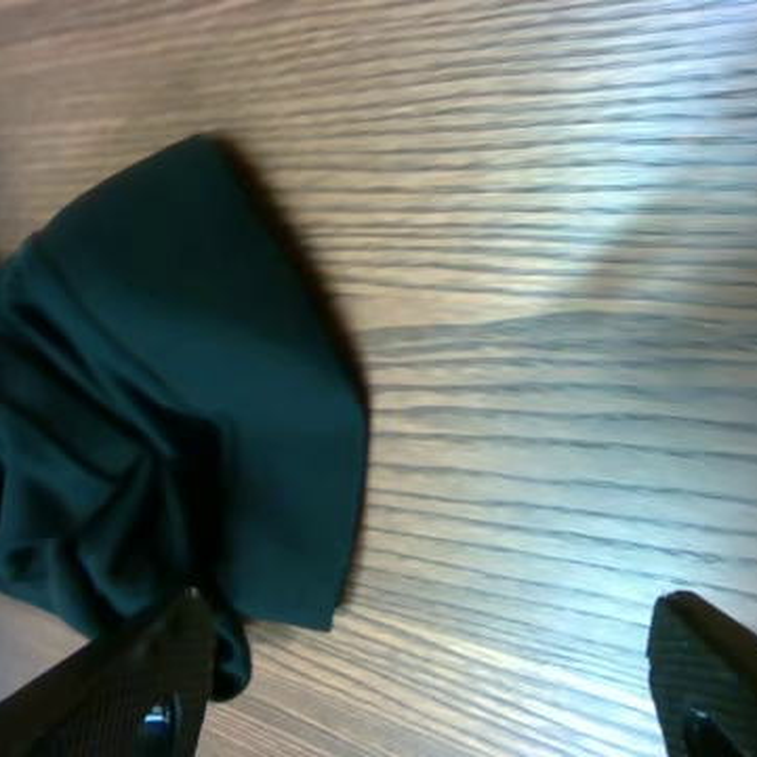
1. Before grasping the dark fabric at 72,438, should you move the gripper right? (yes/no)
no
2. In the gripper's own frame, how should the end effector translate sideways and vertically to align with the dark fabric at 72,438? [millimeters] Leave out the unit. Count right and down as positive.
-116, 38
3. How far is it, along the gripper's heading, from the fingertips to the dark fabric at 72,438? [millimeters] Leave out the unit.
118
